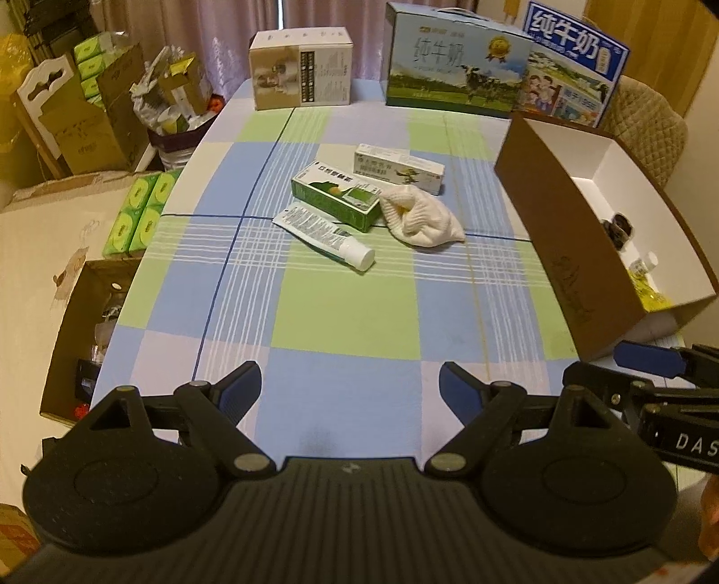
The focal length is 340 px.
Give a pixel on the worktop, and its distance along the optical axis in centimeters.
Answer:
(341, 314), 34.3 centimeters

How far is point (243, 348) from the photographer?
0.316 m

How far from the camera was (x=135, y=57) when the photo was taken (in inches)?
31.98

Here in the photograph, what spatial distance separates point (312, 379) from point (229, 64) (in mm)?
1590

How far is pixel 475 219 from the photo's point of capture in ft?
1.406

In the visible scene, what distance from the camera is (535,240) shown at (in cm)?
40.2

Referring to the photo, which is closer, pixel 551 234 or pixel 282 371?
pixel 282 371

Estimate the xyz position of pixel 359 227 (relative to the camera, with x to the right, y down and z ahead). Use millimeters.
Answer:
(10, -71, 403)

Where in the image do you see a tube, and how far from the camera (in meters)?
[326, 236], 0.382 meters

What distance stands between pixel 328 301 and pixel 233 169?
0.270m

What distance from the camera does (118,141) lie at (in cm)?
82.1

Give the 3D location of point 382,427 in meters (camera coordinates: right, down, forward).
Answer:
(0.028, 0.126, 0.280)

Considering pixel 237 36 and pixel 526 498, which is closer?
pixel 526 498

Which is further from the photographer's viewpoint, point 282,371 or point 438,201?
point 438,201

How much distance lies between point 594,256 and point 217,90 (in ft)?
5.577

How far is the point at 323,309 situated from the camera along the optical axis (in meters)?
0.346

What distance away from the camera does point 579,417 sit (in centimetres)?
7.5

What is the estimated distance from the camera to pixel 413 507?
0.158ft

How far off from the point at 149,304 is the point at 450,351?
33.5 cm
